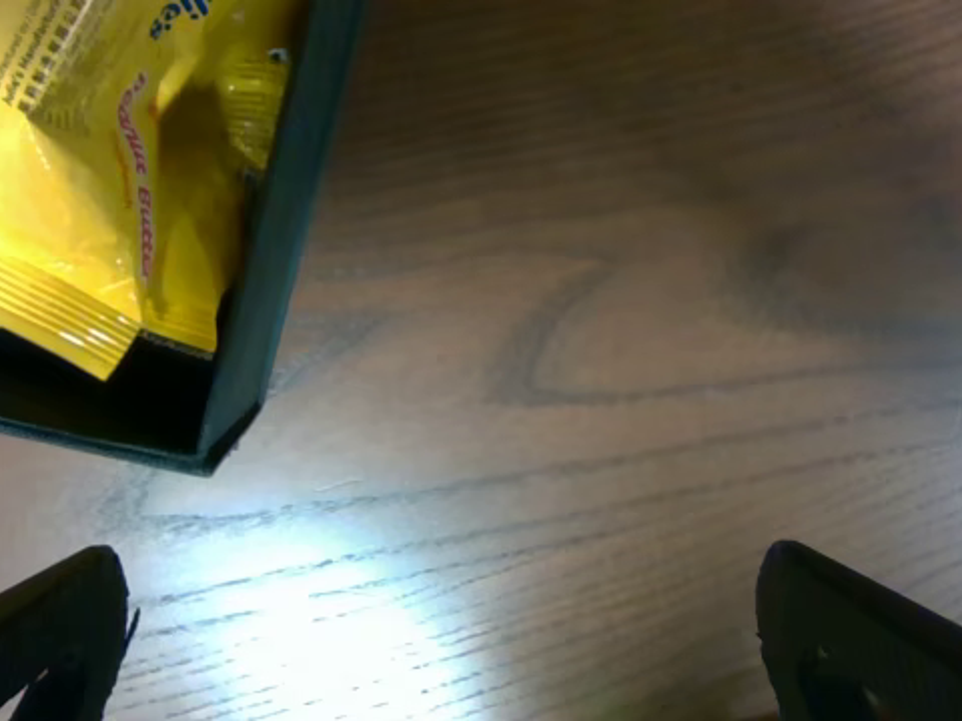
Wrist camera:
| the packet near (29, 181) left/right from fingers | 7 cm to the left |
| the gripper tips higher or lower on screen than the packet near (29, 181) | lower |
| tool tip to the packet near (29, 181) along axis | 4 cm |
